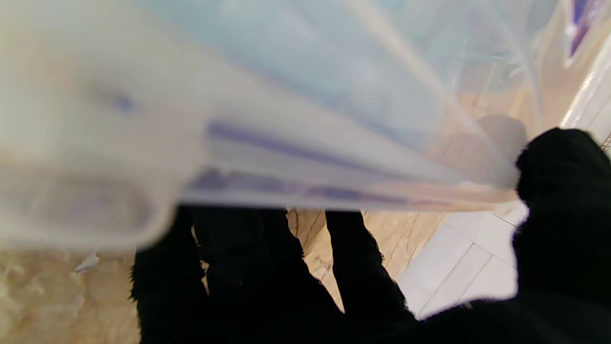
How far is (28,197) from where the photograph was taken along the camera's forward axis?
0.079 meters

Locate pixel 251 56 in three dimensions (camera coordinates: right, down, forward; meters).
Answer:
(-0.019, -0.040, 0.091)

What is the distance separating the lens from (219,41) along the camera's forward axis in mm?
84

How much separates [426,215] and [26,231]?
33.3 centimetres

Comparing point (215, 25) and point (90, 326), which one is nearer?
point (215, 25)

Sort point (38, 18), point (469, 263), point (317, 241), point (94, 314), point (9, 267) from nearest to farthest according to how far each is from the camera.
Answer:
point (38, 18) → point (9, 267) → point (94, 314) → point (317, 241) → point (469, 263)

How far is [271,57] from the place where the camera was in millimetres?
96

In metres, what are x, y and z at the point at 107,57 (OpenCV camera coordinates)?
(-0.058, -0.033, 0.075)

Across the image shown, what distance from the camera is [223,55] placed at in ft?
0.283

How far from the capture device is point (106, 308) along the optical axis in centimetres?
11.4

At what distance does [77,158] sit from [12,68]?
2.6 centimetres

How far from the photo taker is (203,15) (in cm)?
7.9

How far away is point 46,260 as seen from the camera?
0.091 m

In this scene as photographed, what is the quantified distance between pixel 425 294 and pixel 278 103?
380mm

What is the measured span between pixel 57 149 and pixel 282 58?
0.077m

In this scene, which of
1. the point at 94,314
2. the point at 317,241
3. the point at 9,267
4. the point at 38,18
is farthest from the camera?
the point at 317,241

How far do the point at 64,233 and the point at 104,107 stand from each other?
4.9 cm

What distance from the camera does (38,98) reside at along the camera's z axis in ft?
0.231

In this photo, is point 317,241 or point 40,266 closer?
point 40,266

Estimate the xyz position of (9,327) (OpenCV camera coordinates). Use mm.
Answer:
(-109, 57, 93)

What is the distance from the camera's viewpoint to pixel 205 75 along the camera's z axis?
0.085 metres

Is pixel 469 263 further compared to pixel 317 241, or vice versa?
pixel 469 263

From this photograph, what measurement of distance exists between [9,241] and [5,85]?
50 mm
